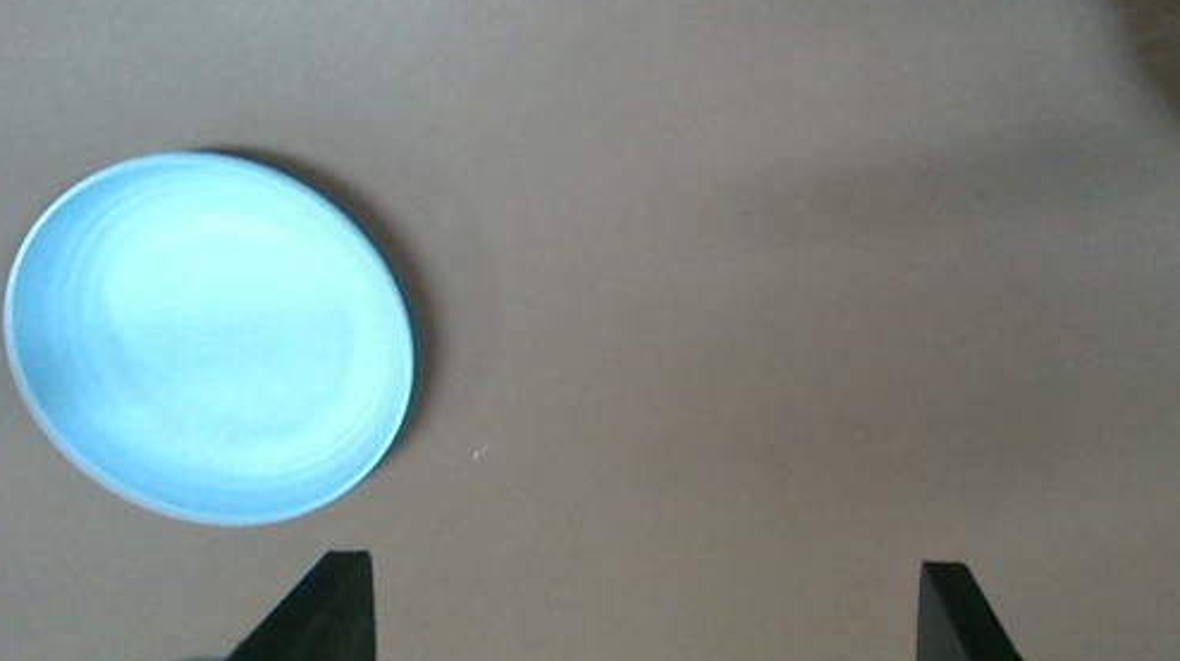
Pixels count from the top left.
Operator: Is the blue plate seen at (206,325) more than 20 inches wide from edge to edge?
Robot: No.
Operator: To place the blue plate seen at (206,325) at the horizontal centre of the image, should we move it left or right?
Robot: right
